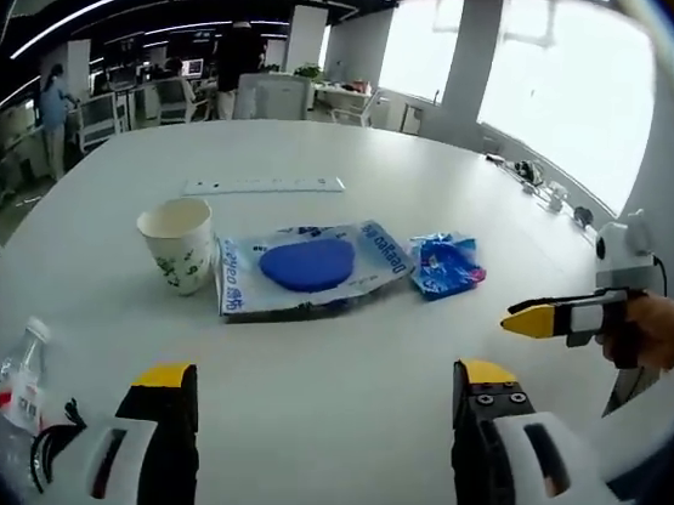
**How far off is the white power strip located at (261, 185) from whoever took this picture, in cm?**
43.1

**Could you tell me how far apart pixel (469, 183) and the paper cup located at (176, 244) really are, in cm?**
76.9

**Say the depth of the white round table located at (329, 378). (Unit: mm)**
198

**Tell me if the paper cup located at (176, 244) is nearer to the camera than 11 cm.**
No

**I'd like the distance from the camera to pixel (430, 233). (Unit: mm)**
407

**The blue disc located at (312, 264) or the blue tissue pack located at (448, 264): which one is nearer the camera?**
blue disc

